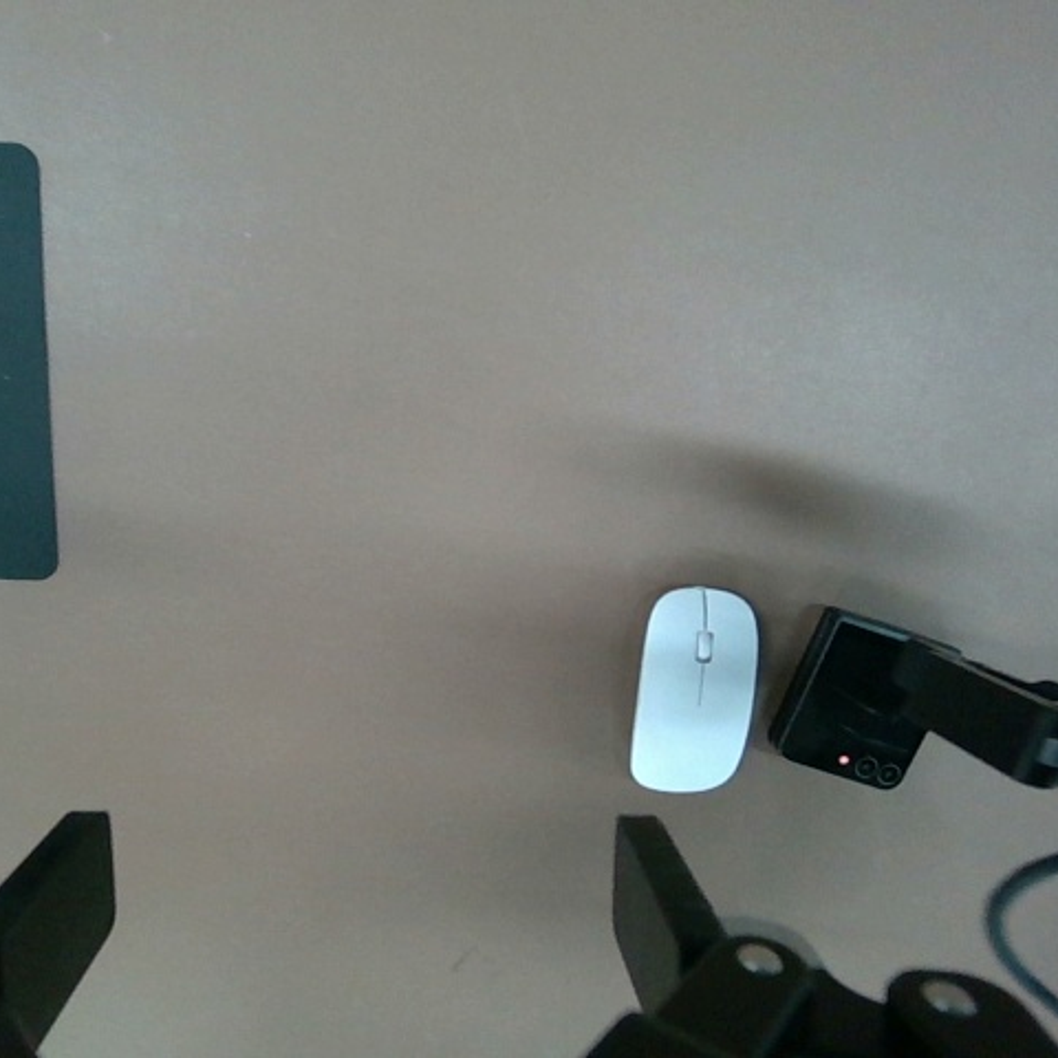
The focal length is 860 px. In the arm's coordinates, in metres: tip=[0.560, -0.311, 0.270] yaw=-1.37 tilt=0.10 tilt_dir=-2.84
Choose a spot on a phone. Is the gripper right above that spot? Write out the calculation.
Phone: at (847, 706)
Spot straight below the gripper: (390, 557)
Error right in the image ≈ 0.232 m
Error up in the image ≈ -0.080 m
Image right, in the arm's axes = (cos(yaw), sin(yaw)) = (cos(-1.37), sin(-1.37)) = (0.199, -0.980)
Image up, in the arm's axes = (-sin(yaw), cos(yaw)) = (0.980, 0.199)
Move = error right × image right + error up × image up = 0.232 × (0.199, -0.980) + (-0.080) × (0.980, 0.199) = (-0.032, -0.243) m
Target = tip + move = (0.560, -0.311) + (-0.032, -0.243) = (0.528, -0.554) m
Distance to move = √((-0.032)² + (-0.243)²) = 0.245 m
Lined up (within 0.02 m)? 0.245 ≥ 0.02, so no
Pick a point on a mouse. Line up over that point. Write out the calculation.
Mouse: at (697, 686)
Spot straight below the gripper: (390, 557)
Error right in the image ≈ 0.151 m
Error up in the image ≈ -0.064 m
Image right, in the arm's axes = (cos(yaw), sin(yaw)) = (cos(-1.37), sin(-1.37)) = (0.199, -0.980)
Image up, in the arm's axes = (-sin(yaw), cos(yaw)) = (0.980, 0.199)
Move = error right × image right + error up × image up = 0.151 × (0.199, -0.980) + (-0.064) × (0.980, 0.199) = (-0.033, -0.161) m
Target = tip + move = (0.560, -0.311) + (-0.033, -0.161) = (0.527, -0.472) m
Distance to move = √((-0.033)² + (-0.161)²) = 0.164 m
Lined up before moving (within 0.02 m)? 0.164 ≥ 0.02, so no
